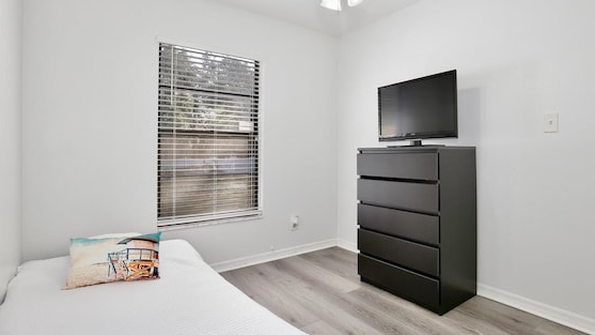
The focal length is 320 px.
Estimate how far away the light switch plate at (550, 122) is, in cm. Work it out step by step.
Edges: (550, 112), (550, 133)
Physical span ≈ 13.7 cm
Apparent span = 133 - 112 = 21 px
Distance = focal length · physical span / apparent span = 320 · 13.7 / 21 = 208.8 cm
